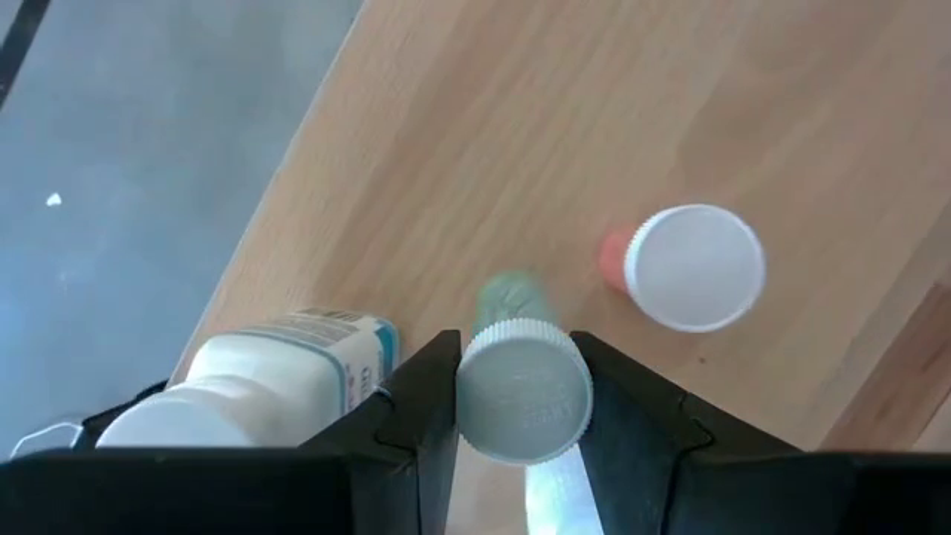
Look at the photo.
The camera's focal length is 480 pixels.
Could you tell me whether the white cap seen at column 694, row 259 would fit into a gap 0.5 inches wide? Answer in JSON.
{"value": false}
